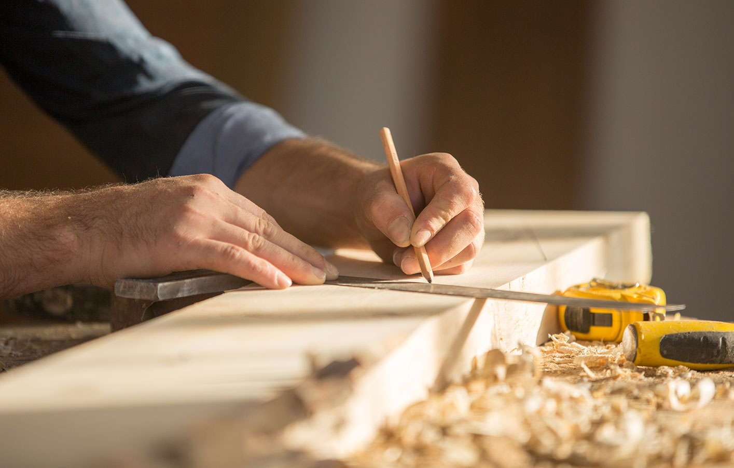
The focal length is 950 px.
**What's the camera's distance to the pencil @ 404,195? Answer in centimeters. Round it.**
Its depth is about 65 cm.

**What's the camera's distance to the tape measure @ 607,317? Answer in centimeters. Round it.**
Its depth is about 61 cm.

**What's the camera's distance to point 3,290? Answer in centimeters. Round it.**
Its depth is about 60 cm.

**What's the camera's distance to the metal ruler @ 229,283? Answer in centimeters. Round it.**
Its depth is about 59 cm.

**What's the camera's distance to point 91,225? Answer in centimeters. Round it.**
Its depth is about 59 cm.

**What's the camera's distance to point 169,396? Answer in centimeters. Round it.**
Its depth is about 42 cm.

